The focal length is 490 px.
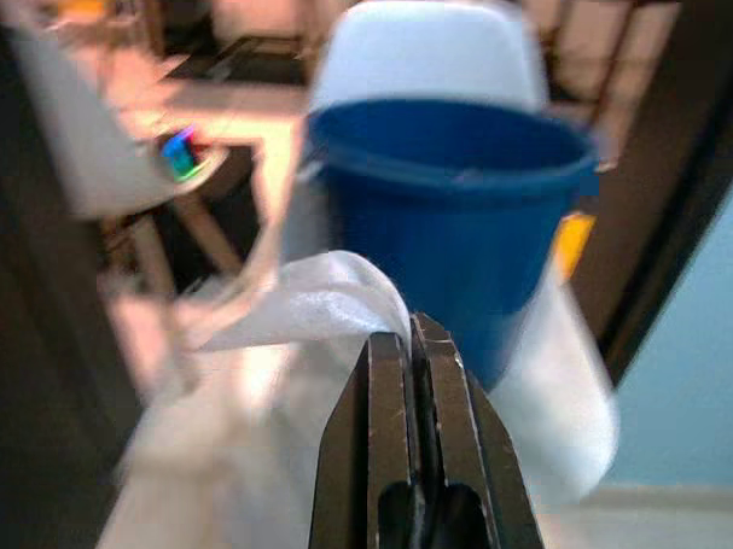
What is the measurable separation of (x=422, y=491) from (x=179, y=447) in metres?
1.003

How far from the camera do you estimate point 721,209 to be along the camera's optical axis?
0.549m

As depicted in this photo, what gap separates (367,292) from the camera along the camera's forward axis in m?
0.110

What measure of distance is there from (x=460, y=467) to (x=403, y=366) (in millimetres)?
23

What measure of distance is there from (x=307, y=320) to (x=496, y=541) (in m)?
0.064

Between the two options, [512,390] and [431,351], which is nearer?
[431,351]

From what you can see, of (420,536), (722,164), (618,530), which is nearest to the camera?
(420,536)

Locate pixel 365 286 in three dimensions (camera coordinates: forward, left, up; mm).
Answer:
(111, 0, -3)

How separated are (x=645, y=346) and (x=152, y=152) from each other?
881mm

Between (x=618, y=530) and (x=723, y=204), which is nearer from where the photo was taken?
(x=723, y=204)

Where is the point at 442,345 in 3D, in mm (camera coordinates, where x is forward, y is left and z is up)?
(92, -14, -13)

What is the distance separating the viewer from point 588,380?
52.5cm

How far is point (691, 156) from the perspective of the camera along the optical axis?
556 mm

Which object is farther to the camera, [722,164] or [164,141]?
[164,141]

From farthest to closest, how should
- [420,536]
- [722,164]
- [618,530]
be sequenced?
1. [618,530]
2. [722,164]
3. [420,536]

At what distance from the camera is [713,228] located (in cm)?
56.4

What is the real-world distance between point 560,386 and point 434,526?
0.508 metres

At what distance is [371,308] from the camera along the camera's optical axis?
0.107m

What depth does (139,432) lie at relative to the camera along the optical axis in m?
0.985

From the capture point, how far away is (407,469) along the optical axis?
6.8 cm

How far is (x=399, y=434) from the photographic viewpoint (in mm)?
72

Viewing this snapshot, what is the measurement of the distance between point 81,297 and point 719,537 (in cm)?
115.4

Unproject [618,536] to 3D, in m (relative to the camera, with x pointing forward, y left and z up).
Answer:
(0.843, -0.431, -0.448)
